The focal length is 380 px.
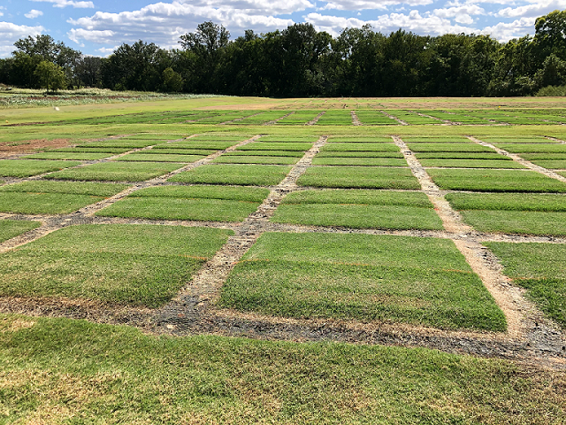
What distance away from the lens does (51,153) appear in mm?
19203

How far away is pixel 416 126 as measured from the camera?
1175 inches

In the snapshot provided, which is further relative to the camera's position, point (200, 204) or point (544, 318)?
point (200, 204)

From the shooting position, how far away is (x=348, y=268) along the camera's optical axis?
632 cm

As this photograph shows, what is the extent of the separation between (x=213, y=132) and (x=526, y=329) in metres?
25.5

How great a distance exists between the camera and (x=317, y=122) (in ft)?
113

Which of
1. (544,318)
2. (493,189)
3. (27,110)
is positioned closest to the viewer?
(544,318)

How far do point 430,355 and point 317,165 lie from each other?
1202 centimetres

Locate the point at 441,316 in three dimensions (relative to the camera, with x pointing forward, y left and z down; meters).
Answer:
(4.98, -2.07, 1.36)

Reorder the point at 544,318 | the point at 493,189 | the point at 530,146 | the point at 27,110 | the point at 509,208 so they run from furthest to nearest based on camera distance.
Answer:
1. the point at 27,110
2. the point at 530,146
3. the point at 493,189
4. the point at 509,208
5. the point at 544,318

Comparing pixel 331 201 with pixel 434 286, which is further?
pixel 331 201

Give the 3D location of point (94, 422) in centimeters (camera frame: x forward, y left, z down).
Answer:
(346, 171, 191)

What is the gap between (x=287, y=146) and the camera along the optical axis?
67.4ft

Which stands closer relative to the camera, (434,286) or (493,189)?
(434,286)

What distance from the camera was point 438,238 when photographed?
25.4ft

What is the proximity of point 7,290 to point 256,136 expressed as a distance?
812 inches

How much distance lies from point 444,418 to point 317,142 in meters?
20.0

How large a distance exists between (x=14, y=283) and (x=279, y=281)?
162 inches

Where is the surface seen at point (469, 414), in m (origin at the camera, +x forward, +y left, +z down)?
(3.48, -1.70, 1.84)

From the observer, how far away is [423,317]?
497 centimetres

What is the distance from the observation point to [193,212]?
9.52 m

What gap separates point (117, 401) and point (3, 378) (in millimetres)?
1361

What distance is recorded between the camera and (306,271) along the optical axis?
20.5 feet
